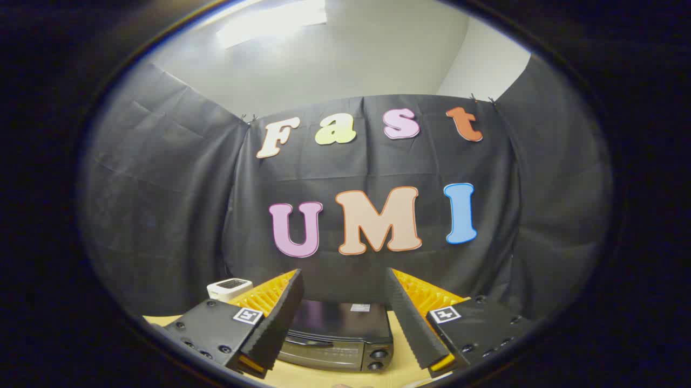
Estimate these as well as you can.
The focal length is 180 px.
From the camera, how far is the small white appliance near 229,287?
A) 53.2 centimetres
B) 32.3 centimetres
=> A
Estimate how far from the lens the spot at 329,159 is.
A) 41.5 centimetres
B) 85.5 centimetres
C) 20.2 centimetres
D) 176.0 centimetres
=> B
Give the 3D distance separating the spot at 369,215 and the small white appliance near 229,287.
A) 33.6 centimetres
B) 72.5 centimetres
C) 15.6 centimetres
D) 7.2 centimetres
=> B
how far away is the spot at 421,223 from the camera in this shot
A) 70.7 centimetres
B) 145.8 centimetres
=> A
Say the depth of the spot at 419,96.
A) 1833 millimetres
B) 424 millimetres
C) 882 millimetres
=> C
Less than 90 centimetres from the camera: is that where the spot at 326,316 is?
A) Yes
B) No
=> A
